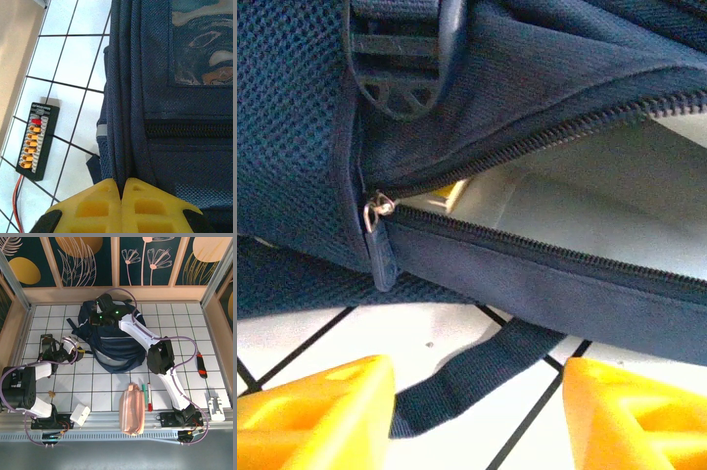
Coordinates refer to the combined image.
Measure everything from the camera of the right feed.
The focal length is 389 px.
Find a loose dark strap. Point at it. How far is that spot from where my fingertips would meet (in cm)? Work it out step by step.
Where the fingertips would meet: pixel (477, 378), depth ~ 9.4 cm
Loose dark strap: pixel (454, 378), depth ~ 17.1 cm
Ahead = object depth - fingertip depth = 17.1 - 9.4 = 7.7 cm
Right of the fingertips ~ -1.0 cm
Down from the fingertips ~ 2.8 cm
Distance = sqrt(ahead**2 + right**2 + down**2) = sqrt(7.7**2 + (-1.0)**2 + 2.8**2) = 8.3 cm
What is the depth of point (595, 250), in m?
0.202
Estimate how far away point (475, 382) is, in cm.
16.9
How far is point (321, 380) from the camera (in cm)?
7.7
